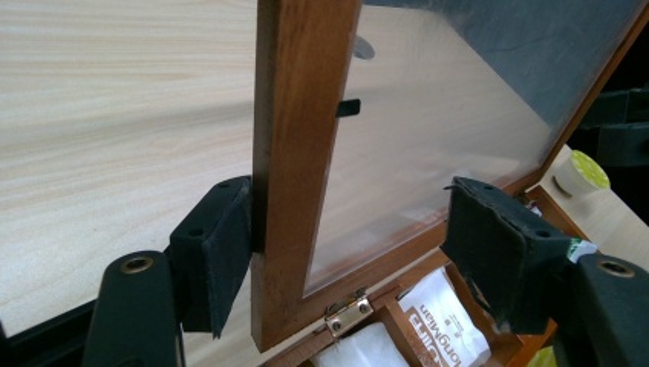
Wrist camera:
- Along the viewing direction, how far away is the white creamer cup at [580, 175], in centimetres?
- About 35.6 centimetres
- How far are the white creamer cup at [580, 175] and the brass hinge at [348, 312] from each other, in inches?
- About 13.5 inches
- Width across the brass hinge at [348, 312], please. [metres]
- About 0.012 metres
